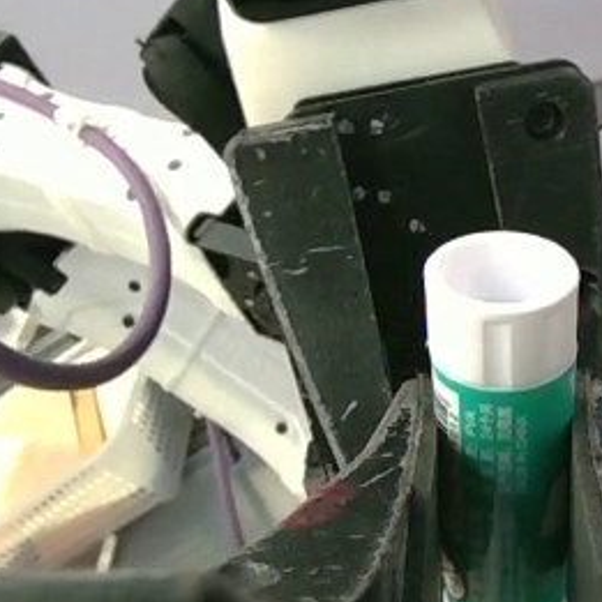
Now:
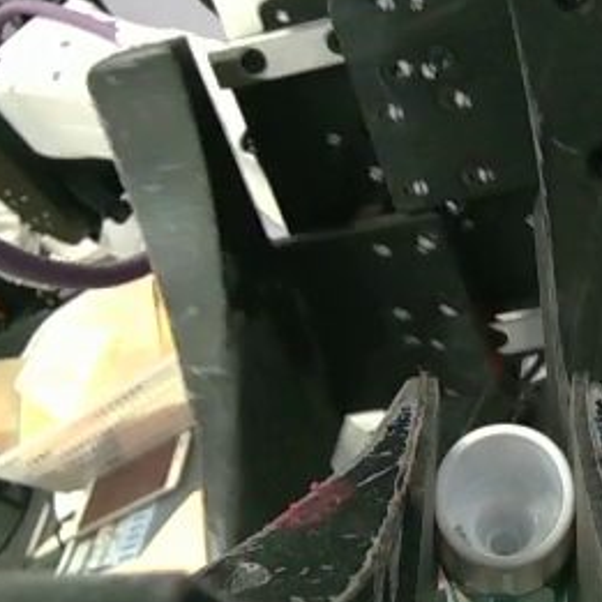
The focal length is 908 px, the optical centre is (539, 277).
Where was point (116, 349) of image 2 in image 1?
[31, 454]
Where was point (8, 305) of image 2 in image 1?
out of view
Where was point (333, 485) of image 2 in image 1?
on the gripper
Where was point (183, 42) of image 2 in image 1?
moved
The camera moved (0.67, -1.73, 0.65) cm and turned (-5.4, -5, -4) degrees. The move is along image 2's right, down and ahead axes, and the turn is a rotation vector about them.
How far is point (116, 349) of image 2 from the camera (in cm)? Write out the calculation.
Same point in image 1: (31, 454)
Lens distortion: too large to triangulate
Depth ~ 97.7 cm
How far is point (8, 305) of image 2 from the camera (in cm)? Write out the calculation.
Same point in image 1: out of view, so can't triangulate
Depth ~ 315.6 cm
